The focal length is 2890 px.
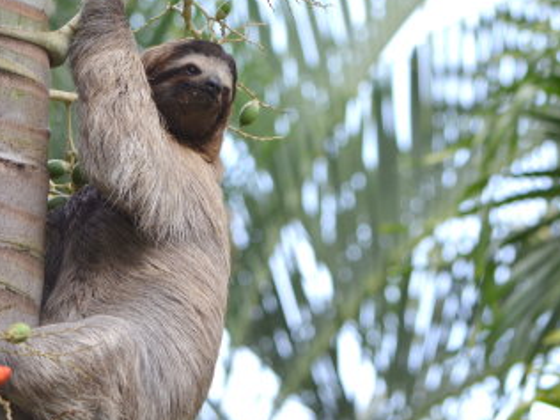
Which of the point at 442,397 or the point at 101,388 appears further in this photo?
the point at 442,397

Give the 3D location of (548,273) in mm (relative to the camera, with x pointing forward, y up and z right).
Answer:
(14358, -317, 1333)

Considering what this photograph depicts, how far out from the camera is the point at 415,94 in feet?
78.0

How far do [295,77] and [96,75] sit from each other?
503 inches

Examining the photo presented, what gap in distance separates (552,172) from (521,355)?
958mm

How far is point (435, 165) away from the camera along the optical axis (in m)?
23.5

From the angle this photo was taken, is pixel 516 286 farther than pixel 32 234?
Yes

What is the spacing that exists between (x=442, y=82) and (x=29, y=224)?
54.5ft

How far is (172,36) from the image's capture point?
18.6 meters

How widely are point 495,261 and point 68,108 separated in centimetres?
563

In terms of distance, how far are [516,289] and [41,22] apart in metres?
7.04

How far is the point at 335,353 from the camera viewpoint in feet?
81.2

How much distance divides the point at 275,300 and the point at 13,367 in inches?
621

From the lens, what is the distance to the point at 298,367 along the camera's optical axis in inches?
940

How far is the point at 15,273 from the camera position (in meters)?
7.17

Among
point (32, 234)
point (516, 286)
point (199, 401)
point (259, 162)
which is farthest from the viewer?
point (259, 162)

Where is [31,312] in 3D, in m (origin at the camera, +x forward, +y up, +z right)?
(7.27, -0.26, -0.63)

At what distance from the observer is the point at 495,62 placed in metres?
22.8

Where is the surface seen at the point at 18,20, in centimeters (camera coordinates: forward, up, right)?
(762, 50, -69)

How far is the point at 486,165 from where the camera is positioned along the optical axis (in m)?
14.7

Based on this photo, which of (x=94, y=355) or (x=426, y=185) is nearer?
(x=94, y=355)

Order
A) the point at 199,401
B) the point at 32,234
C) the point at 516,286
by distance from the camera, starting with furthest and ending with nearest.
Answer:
the point at 516,286 → the point at 199,401 → the point at 32,234

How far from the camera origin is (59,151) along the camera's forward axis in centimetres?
1581
